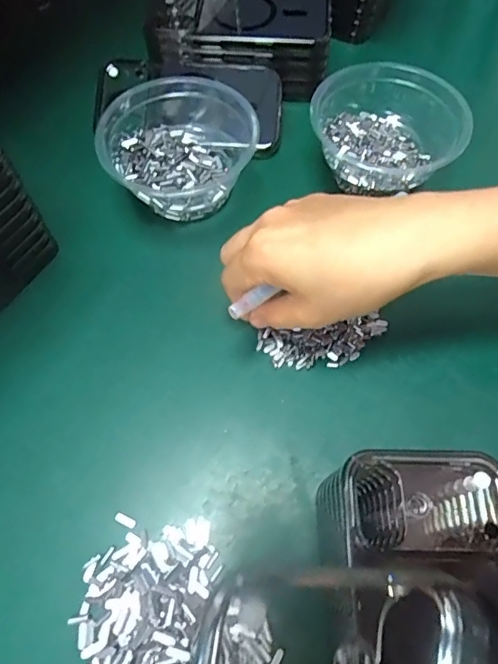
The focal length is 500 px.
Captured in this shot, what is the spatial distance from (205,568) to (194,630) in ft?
0.095

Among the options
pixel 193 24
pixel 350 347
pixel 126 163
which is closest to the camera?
pixel 350 347

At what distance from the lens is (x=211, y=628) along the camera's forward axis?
0.819 ft

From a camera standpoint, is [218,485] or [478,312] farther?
[478,312]

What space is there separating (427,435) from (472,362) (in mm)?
59

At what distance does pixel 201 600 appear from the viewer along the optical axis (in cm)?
25.4

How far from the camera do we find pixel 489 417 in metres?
0.310

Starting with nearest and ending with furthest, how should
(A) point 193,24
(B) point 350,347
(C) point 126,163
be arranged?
(B) point 350,347 < (C) point 126,163 < (A) point 193,24

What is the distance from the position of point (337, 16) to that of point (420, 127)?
0.158 m

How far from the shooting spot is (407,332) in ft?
1.121

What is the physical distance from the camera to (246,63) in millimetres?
415

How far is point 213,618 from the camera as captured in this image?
25.2cm

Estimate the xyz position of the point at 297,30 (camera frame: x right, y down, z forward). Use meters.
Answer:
(0.039, -0.240, 0.396)

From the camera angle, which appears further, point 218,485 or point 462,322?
point 462,322

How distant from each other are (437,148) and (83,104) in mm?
288

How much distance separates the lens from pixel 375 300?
0.838 ft

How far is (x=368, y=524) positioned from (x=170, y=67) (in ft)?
1.252

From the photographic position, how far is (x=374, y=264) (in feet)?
0.811

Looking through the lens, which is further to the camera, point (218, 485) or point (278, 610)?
point (218, 485)

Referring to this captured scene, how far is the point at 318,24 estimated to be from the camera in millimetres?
402

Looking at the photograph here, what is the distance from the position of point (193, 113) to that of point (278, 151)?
75 millimetres

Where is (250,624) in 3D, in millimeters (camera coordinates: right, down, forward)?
(1, 151, 257)

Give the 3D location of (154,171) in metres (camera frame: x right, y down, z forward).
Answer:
(-0.069, -0.117, 0.365)
